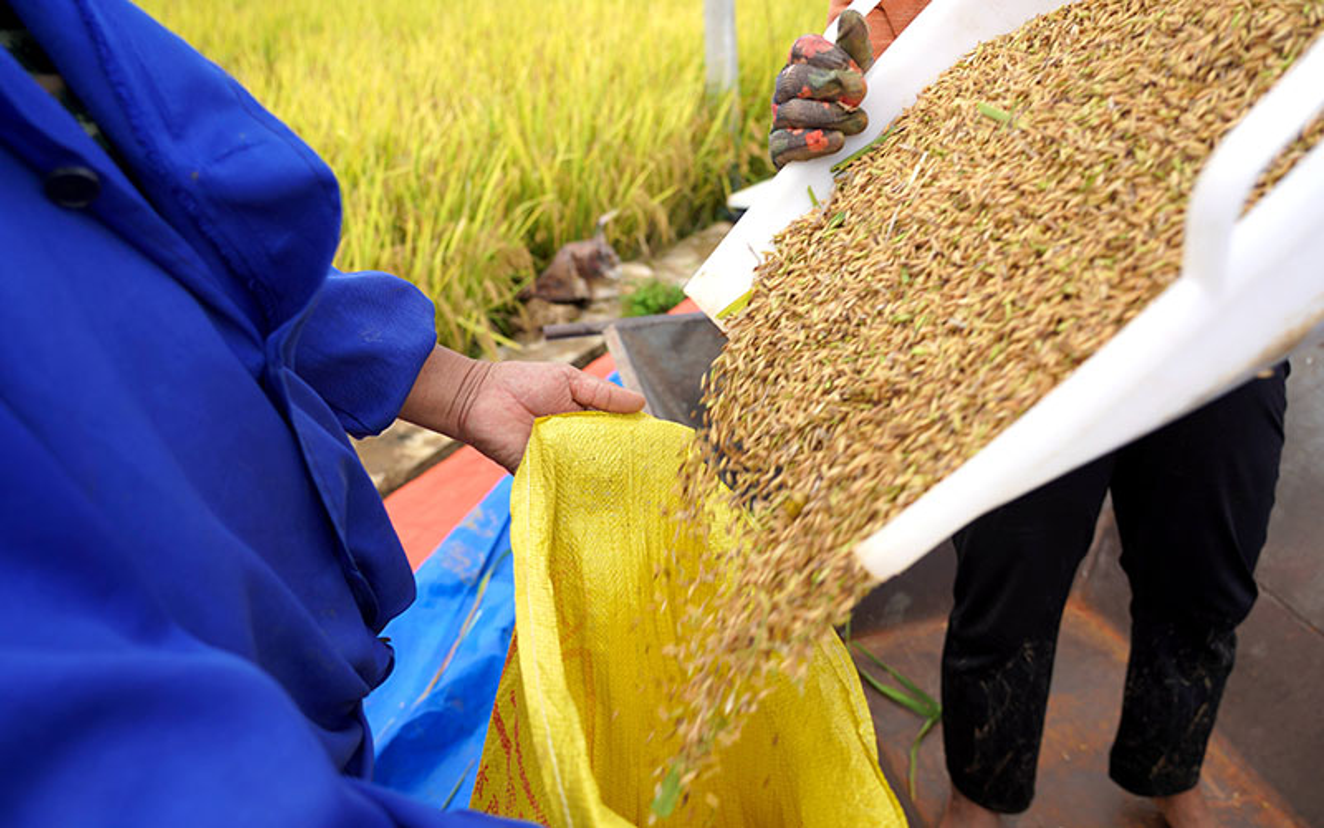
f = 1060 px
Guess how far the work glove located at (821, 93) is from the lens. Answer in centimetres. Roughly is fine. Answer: About 97 centimetres.
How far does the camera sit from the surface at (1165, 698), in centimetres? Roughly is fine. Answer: Around 107 centimetres.
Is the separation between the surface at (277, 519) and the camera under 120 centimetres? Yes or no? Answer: Yes
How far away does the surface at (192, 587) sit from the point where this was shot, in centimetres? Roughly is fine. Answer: Around 64 centimetres.
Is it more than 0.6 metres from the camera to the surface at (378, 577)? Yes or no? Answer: Yes
